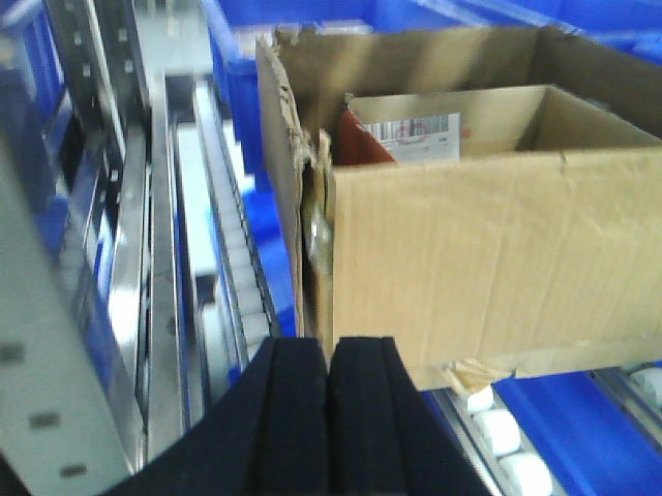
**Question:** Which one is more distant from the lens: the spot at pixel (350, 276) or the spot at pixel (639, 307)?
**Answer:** spot at pixel (639, 307)

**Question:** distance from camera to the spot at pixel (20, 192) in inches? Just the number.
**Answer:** 7.2

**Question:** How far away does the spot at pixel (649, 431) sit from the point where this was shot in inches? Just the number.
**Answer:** 15.7

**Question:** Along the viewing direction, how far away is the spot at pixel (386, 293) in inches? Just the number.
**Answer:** 12.2

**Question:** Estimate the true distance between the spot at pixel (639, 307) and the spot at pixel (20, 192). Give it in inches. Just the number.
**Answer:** 15.1

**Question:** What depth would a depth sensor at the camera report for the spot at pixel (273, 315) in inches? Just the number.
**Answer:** 18.6

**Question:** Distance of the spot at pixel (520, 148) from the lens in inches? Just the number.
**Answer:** 19.9

